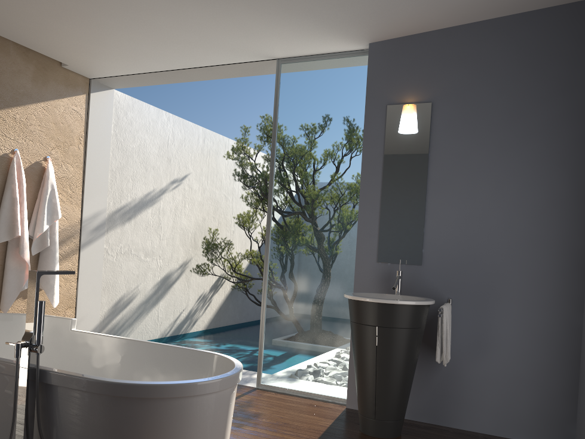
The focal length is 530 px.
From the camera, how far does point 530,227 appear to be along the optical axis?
12.5ft

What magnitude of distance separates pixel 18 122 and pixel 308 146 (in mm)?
2772

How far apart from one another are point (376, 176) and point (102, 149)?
11.0ft

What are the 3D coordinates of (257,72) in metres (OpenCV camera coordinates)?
(-0.34, -1.44, 5.30)

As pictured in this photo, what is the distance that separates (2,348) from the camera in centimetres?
353

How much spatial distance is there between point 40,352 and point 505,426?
3154 millimetres

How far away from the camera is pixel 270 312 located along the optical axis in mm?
4742

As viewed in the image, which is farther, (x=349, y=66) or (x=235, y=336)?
(x=235, y=336)

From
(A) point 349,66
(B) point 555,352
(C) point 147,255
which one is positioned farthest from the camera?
(C) point 147,255

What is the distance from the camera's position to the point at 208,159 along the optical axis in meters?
7.98

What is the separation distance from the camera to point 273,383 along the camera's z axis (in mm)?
4669

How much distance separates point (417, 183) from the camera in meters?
4.17

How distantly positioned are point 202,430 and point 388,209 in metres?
2.45

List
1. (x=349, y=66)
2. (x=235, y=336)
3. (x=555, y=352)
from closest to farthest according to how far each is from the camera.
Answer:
(x=555, y=352) < (x=349, y=66) < (x=235, y=336)

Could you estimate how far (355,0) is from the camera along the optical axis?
148 inches

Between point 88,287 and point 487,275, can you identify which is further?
point 88,287

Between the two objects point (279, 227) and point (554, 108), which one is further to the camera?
point (279, 227)

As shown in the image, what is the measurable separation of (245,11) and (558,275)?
9.67ft

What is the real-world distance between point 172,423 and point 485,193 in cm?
280

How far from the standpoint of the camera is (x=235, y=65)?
5160mm

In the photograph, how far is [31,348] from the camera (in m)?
2.36

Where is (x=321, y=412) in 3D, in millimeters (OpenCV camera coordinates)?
(231, 1523, 4074)

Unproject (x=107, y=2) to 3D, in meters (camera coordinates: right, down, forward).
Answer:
(-1.36, -1.59, 4.01)
